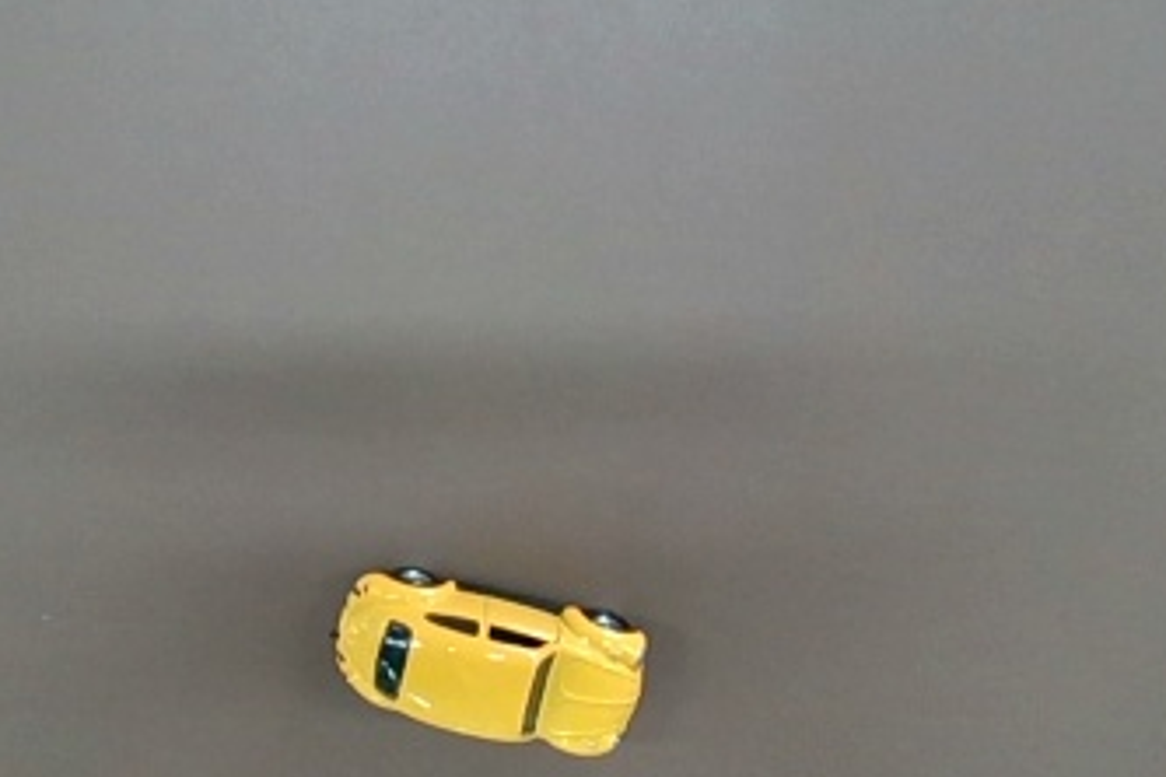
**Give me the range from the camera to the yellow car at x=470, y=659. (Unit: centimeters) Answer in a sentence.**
Relative to the camera, the yellow car at x=470, y=659 sits at a depth of 44.4 centimeters.

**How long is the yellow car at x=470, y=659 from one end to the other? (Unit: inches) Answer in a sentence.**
The length of the yellow car at x=470, y=659 is about 4.1 inches.

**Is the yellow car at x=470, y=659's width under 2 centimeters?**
No.

